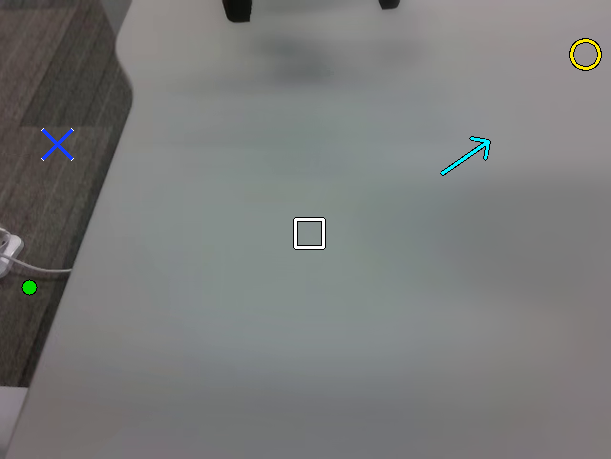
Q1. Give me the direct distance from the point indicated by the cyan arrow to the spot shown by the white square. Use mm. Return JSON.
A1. {"estimate_mm": 100}

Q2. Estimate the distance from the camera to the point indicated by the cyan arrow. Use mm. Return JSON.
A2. {"estimate_mm": 282}

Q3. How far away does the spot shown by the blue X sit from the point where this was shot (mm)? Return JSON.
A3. {"estimate_mm": 1373}

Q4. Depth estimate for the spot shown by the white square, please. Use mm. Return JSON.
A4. {"estimate_mm": 257}

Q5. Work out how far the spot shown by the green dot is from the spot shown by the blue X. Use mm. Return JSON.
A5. {"estimate_mm": 378}

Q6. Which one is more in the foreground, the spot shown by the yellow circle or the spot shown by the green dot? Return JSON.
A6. {"estimate": "spot shown by the yellow circle"}

